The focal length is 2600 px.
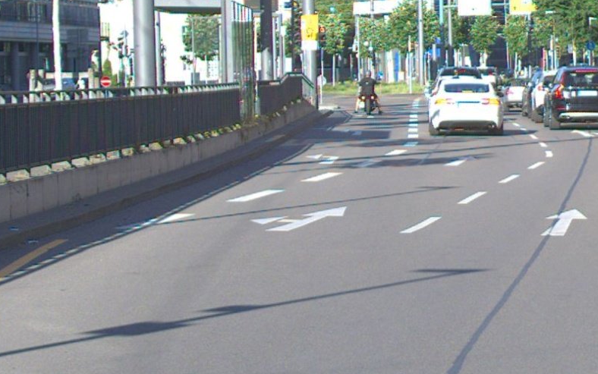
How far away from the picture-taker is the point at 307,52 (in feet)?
251

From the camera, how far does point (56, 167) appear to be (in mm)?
29524

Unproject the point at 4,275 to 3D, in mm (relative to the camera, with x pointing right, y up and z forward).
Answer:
(-2378, -704, 21250)

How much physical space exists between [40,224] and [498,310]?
31.1ft

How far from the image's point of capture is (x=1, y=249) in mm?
23200

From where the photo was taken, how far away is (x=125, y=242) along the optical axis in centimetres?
2604

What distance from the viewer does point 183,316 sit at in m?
17.4

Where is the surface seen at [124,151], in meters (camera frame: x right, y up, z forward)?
(-2.30, 0.47, 34.51)

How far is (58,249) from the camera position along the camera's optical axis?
80.7 feet

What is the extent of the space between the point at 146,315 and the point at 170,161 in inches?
816

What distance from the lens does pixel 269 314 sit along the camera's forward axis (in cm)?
1752

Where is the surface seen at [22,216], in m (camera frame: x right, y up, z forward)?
(-2.82, -0.30, 26.77)

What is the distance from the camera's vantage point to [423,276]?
21539 millimetres

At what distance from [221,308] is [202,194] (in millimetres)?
18094

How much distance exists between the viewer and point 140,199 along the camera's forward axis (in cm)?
3213
